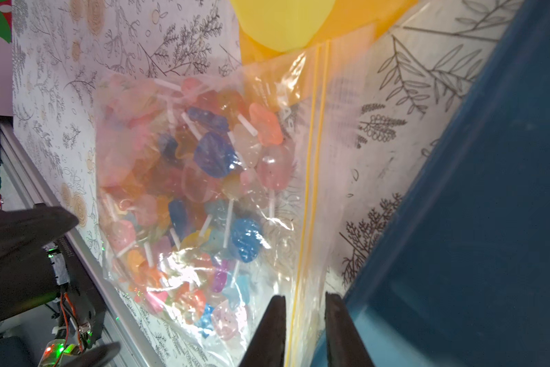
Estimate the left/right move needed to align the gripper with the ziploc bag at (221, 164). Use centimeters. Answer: Approximately 4.6 cm to the left.
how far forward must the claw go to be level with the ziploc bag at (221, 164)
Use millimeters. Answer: Approximately 55 mm.
